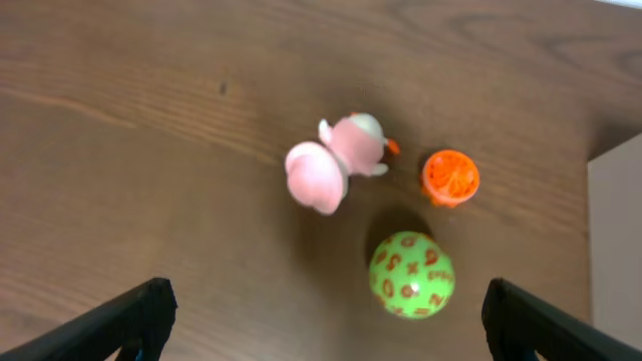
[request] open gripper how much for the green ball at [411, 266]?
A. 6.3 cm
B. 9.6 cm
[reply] A
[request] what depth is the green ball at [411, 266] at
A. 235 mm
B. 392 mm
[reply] A
